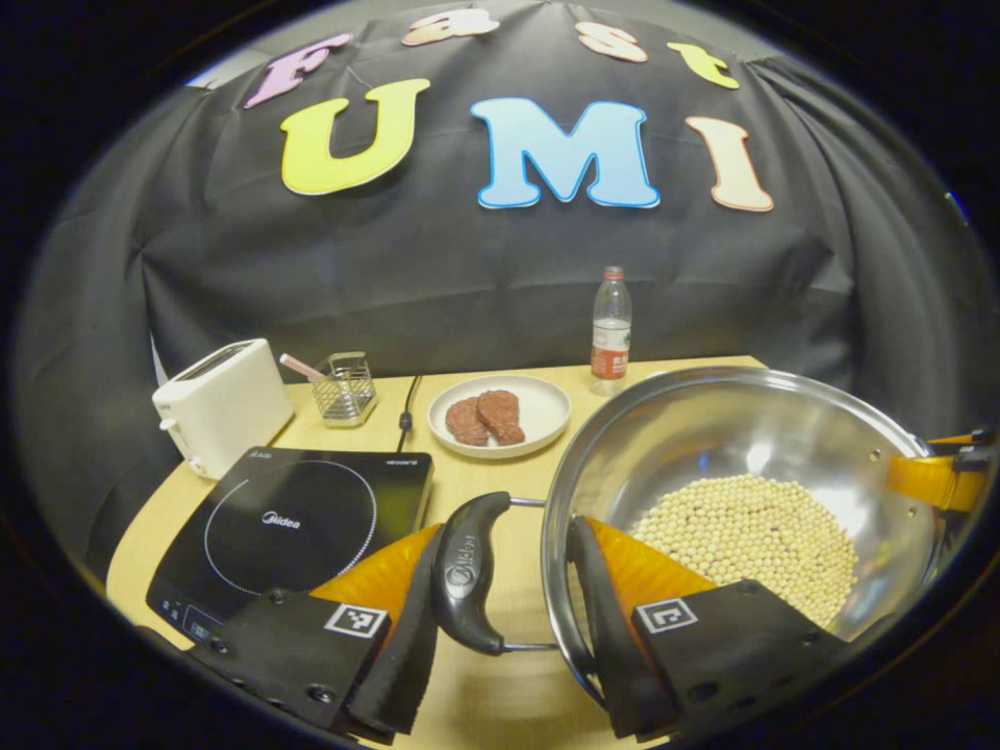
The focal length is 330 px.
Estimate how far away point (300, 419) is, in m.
0.539
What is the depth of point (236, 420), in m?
0.383
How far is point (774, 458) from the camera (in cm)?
18.7
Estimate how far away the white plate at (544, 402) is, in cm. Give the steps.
Physical size ≈ 20.8 cm
Edges: (427, 417), (569, 417)
Size in pixels = 569 − 427 = 142 px
Distance from the camera = focal length × physical size / size in pixels = 330 × 20.8 / 142 = 48.3 cm
